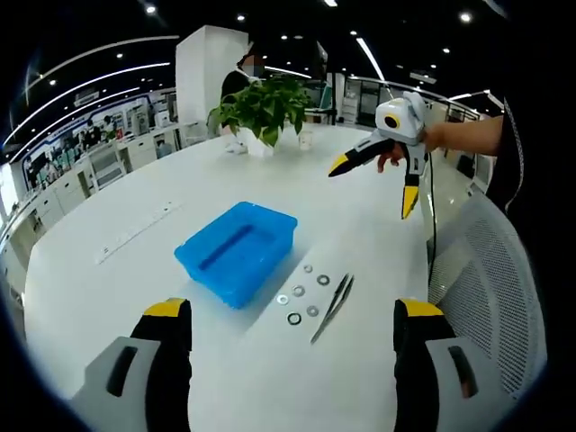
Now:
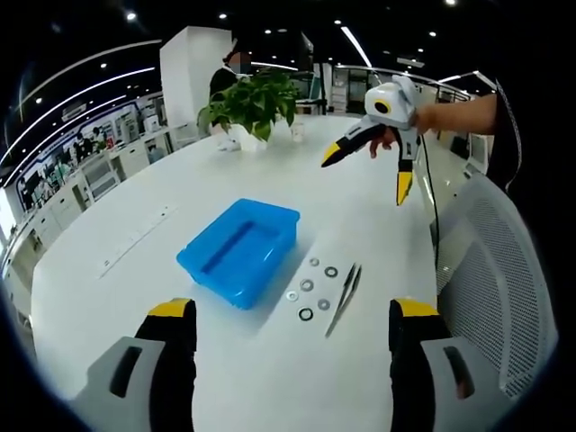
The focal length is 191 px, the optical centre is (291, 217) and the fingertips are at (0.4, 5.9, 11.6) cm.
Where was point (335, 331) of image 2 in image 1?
[322, 337]
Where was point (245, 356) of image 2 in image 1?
[233, 354]
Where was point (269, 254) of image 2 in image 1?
[264, 257]
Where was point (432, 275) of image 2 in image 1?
[425, 292]
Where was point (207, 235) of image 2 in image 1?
[206, 233]
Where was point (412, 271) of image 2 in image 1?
[410, 285]
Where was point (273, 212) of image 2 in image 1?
[272, 217]
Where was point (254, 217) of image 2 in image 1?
[253, 220]
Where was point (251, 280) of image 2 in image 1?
[245, 281]
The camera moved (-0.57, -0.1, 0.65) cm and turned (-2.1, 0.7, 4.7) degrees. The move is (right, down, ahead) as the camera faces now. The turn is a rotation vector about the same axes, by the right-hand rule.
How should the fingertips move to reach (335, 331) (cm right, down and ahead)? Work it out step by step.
In image 1: (322, 337)
Lens distortion: too large to triangulate
Estimated depth ~ 19.3 cm
Right of the camera ~ 5.2 cm
Down from the camera ~ 13.7 cm
Offset = (right, down, depth) - fingertips = (5.2, 13.7, 19.3) - (0.4, 5.9, 11.6) = (4.8, 7.8, 7.7) cm
Between the fingers? no
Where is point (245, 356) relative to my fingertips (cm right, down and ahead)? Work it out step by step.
In image 1: (233, 354)
Lens distortion: too large to triangulate
Estimated depth ~ 17.0 cm
Right of the camera ~ -5.3 cm
Down from the camera ~ 16.0 cm
Offset = (right, down, depth) - fingertips = (-5.3, 16.0, 17.0) - (0.4, 5.9, 11.6) = (-5.7, 10.1, 5.4) cm
Between the fingers? no
